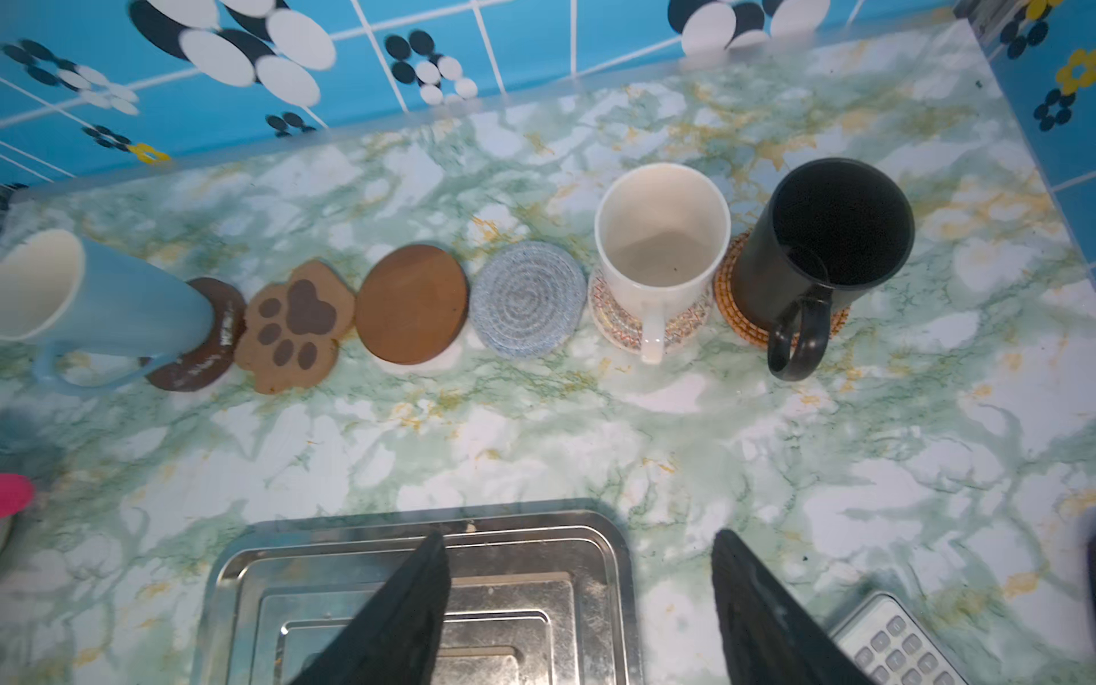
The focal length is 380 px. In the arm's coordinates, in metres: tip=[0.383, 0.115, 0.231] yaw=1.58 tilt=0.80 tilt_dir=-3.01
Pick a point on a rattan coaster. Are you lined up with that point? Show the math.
Rattan coaster: pixel (733, 297)
Where the gripper would land if lowered vertically: (603, 499)
Offset right in the image ~ 0.111 m
Offset up in the image ~ 0.152 m
Image right, in the arm's axes = (cos(yaw), sin(yaw)) = (cos(1.58), sin(1.58)) = (-0.009, 1.000)
Image up, in the arm's axes = (-sin(yaw), cos(yaw)) = (-1.000, -0.009)
Move = offset right * image right + offset up * image up = 0.111 * (-0.009, 1.000) + 0.152 * (-1.000, -0.009) = (-0.153, 0.110) m
Target = tip + move = (0.383, 0.115) + (-0.153, 0.110) = (0.230, 0.225) m
Distance to move = sqrt((-0.153)**2 + 0.110**2) = 0.188 m
Lined up (within 0.02 m)? 0.188 >= 0.02, so no
